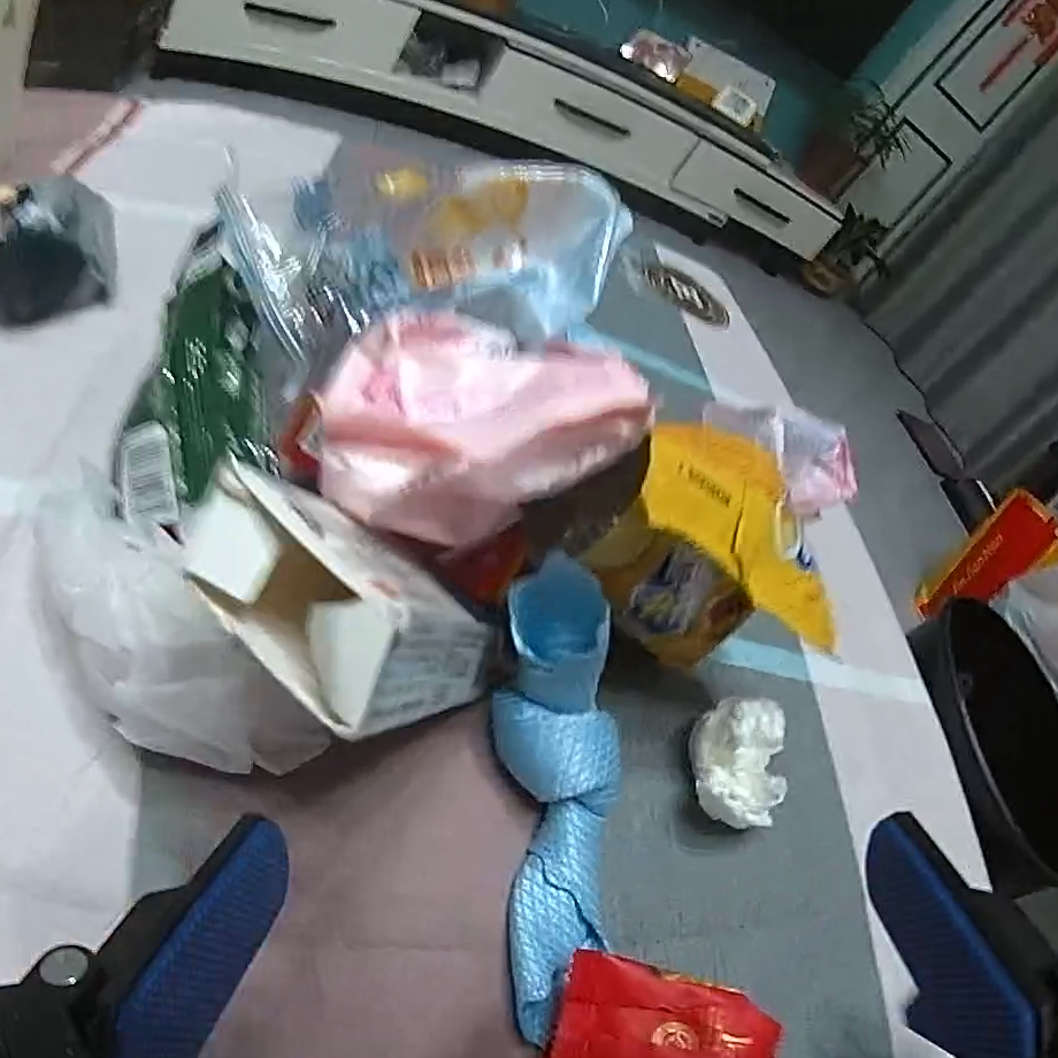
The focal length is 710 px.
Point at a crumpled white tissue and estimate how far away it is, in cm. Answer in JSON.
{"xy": [737, 763], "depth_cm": 25.1}
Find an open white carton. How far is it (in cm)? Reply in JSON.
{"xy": [327, 619], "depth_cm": 11.4}
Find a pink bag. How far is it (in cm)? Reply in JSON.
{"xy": [476, 435], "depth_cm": 16.4}
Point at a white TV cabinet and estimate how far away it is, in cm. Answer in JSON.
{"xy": [488, 78], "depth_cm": 137.7}
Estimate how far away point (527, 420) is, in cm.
16.7
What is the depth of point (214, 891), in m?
0.08
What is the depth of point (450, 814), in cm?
21.2
